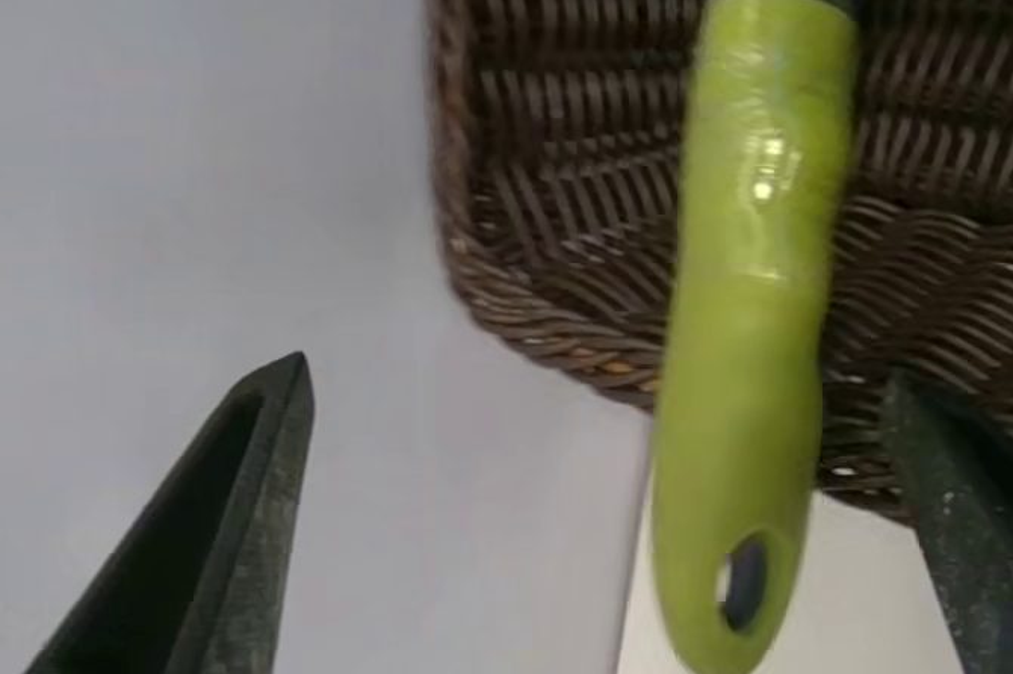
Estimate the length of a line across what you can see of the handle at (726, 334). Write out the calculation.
Physical span ≈ 2.7 cm
Edges: (671, 328), (816, 344)
Span in the image = √((816 − 671)² + (344 − 328)²) = 146 px
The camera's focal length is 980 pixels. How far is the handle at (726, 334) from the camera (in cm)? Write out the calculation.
Depth = focal length × physical span / span in the image = 980 × 2.7 / 146 = 18.1 cm
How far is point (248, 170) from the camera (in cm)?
22.5
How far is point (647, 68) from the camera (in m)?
0.249
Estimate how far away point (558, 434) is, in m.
0.337
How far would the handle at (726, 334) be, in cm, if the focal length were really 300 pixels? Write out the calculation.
Depth = focal length × physical span / span in the image = 300 × 2.7 / 146 = 5.5 cm
